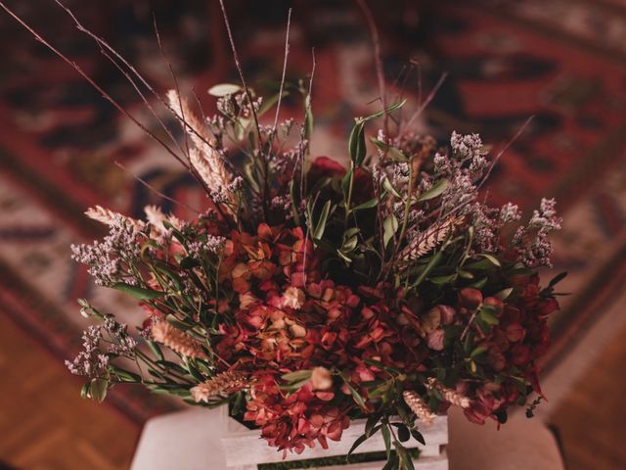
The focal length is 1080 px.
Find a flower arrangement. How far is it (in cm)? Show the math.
Position in the image: (327, 285)
Edge pixels: (76, 258), (554, 297)
Size in pixels = sqrt((554 - 76)^2 + (297 - 258)^2) = 480 px
Physical size: about 40.2 cm
Distance from the camera = focal length * physical size / size in pixels = 1080 * 40.2 / 480 = 90.5 cm
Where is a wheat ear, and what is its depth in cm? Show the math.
Position in the image: (203, 151)
Edge pixels: (172, 90), (232, 211)
Size in pixels = sqrt((232 - 172)^2 + (211 - 90)^2) = 135 px
Physical size: about 12.0 cm
Distance from the camera = focal length * physical size / size in pixels = 1080 * 12.0 / 135 = 96.0 cm
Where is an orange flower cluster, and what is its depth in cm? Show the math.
Position in the image: (306, 334)
Edge pixels: (236, 232), (355, 406)
Size in pixels = sqrt((355 - 236)^2 + (406 - 232)^2) = 211 px
Physical size: about 17.2 cm
Distance from the camera = focal length * physical size / size in pixels = 1080 * 17.2 / 211 = 88.0 cm
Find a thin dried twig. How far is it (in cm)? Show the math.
Position in the image: (284, 70)
Edge pixels: (270, 146), (290, 9)
Size in pixels = sqrt((290 - 270)^2 + (146 - 9)^2) = 138 px
Physical size: about 11.2 cm
Distance from the camera = focal length * physical size / size in pixels = 1080 * 11.2 / 138 = 87.7 cm
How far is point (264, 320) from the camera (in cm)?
87.5
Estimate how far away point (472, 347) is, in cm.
85.8
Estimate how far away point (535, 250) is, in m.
0.927
